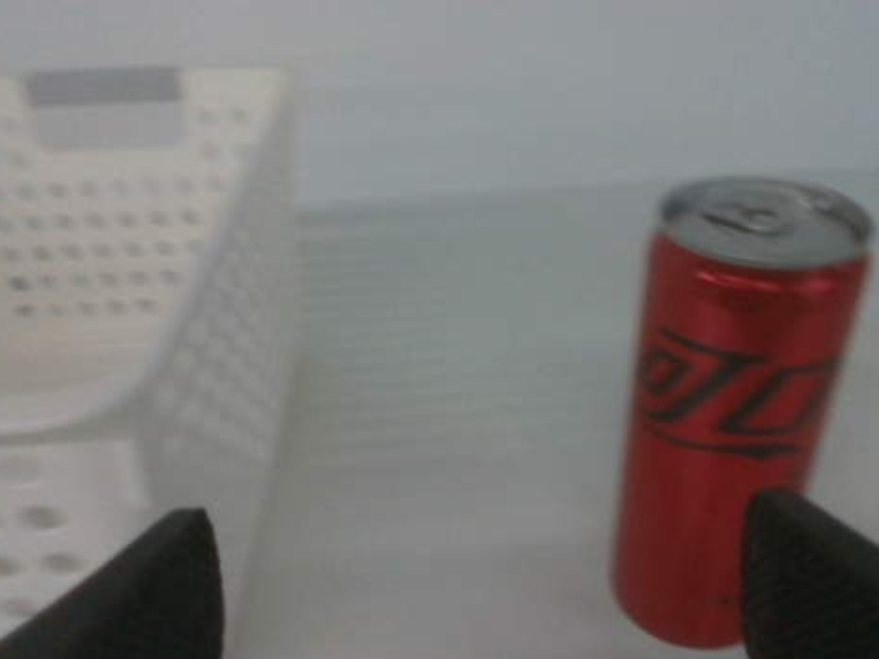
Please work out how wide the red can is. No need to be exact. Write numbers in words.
Five centimetres
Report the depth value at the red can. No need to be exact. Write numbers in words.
Twenty-three centimetres
